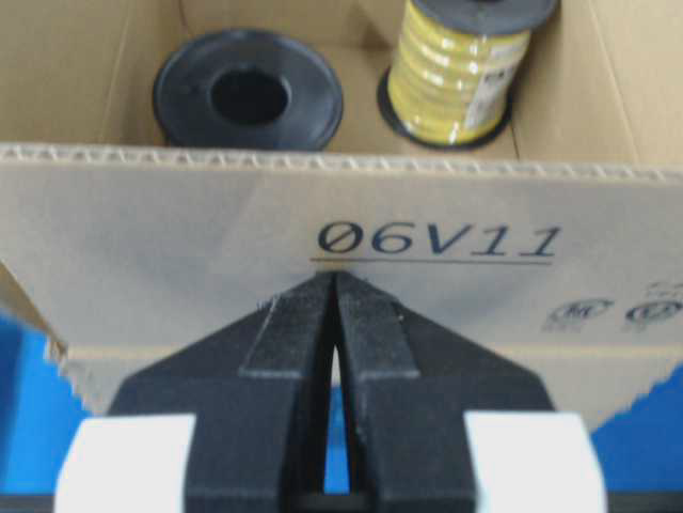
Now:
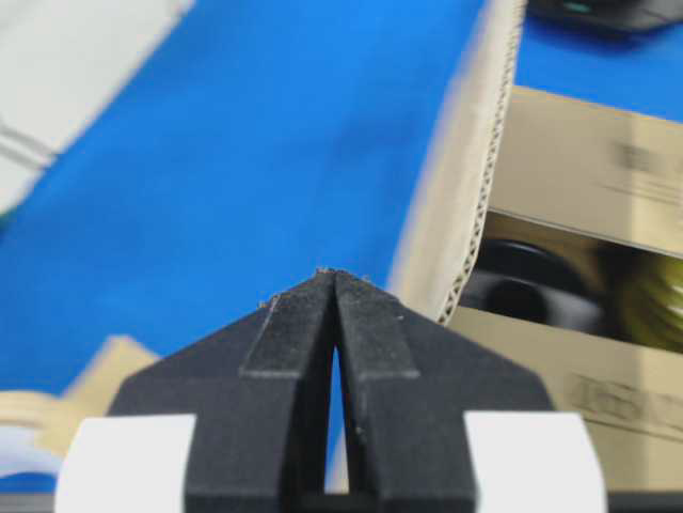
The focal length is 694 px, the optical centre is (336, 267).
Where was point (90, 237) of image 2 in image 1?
out of view
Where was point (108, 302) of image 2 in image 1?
out of view
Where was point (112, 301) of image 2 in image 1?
out of view
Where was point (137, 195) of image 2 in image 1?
out of view
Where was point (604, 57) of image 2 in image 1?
out of view
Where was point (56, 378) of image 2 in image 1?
out of view
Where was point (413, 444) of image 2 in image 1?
on the gripper
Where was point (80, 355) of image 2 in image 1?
out of view
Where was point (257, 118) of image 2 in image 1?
out of view
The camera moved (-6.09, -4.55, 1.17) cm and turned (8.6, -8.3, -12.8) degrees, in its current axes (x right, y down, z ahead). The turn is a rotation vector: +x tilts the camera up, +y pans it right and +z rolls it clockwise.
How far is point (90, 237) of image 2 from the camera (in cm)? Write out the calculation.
Match in image 1: out of view, so can't triangulate
Depth ≈ 41.5 cm
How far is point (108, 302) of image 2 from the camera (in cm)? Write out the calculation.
Match in image 1: out of view, so can't triangulate
Depth ≈ 38.5 cm
